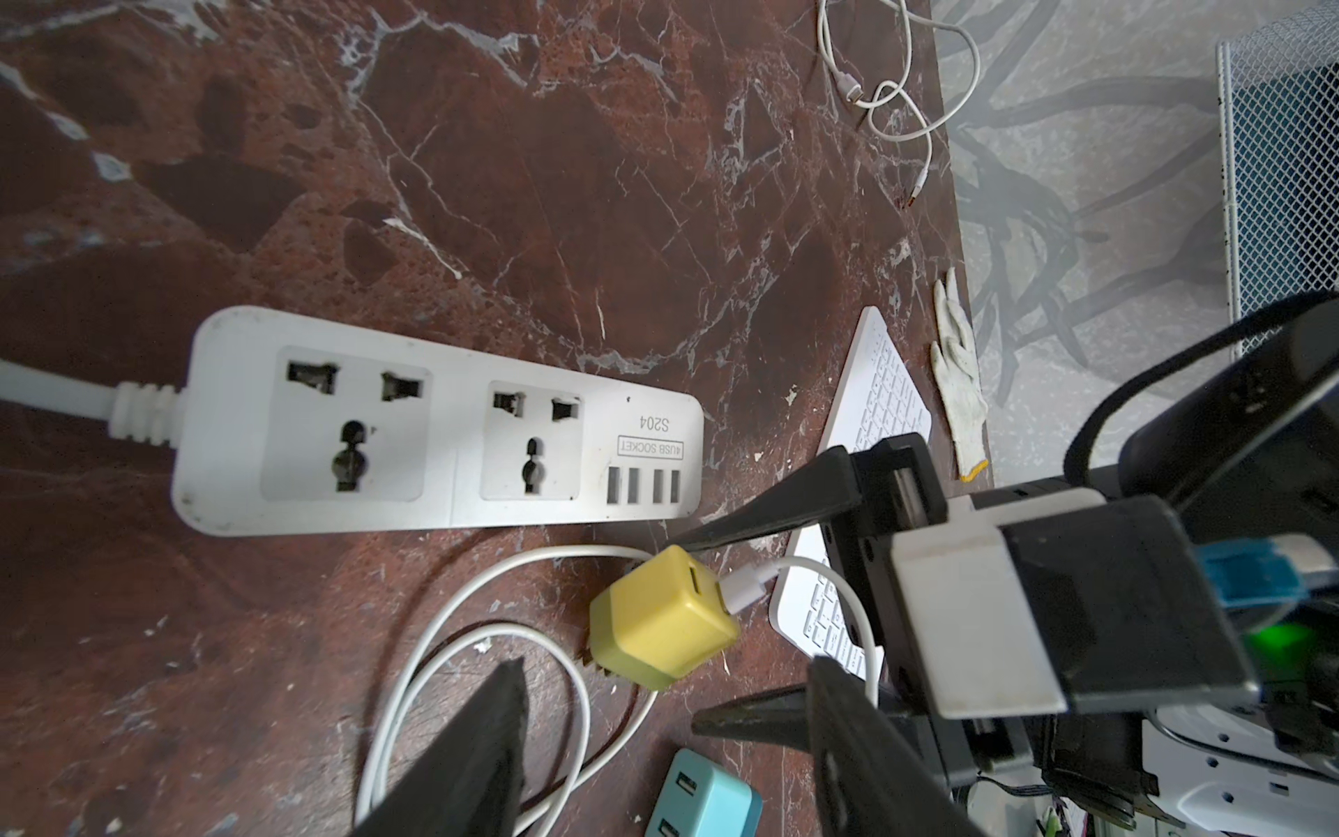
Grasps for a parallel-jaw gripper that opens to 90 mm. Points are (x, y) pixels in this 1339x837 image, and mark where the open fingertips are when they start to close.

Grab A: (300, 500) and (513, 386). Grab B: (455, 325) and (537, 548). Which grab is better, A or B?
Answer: B

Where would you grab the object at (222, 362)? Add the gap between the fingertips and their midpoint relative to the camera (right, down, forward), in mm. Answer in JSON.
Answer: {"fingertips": [[492, 552], [510, 339]], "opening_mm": 71, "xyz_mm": [-58, 9, 167]}

